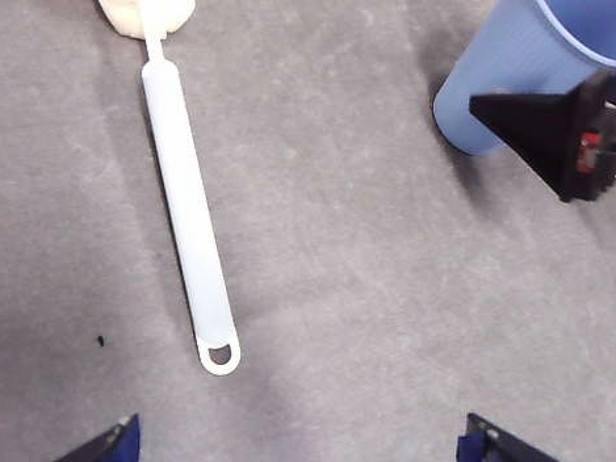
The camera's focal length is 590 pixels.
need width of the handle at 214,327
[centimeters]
1.7cm
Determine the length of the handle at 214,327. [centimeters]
16.8cm
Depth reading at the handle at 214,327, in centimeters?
28.1cm
